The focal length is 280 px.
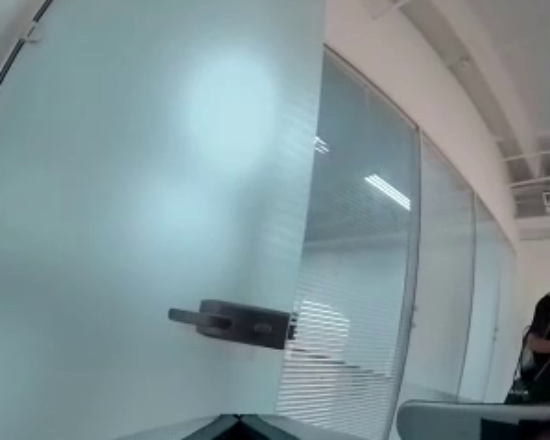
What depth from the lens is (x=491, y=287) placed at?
98.87 inches

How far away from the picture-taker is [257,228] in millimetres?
565

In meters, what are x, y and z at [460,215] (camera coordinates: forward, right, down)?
(2.090, 1.475, -0.083)

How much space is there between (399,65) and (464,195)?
1147 mm

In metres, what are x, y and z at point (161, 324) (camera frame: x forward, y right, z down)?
(0.489, -0.222, 0.202)

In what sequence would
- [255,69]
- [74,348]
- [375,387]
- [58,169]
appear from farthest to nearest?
[375,387] > [255,69] > [58,169] > [74,348]

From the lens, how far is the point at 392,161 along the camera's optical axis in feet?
5.132

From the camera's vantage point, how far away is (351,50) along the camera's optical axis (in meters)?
1.504

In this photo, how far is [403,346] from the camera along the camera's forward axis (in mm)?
1427

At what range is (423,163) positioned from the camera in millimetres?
1795

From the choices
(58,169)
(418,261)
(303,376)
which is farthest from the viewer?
(418,261)

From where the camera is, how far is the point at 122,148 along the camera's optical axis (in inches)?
22.35

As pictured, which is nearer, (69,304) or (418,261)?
(69,304)

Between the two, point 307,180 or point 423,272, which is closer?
point 307,180

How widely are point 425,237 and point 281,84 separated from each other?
4.670ft

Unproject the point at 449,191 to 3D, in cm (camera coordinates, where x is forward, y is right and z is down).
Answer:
(200.2, 130.6, -25.0)

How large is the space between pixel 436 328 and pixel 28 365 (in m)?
2.091

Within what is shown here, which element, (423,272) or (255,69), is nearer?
(255,69)

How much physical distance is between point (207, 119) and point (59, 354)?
2.006 feet

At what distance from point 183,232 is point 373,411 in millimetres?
1393

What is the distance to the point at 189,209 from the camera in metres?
0.554

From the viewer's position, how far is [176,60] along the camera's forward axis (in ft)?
2.143

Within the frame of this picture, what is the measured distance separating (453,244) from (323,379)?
1.485m
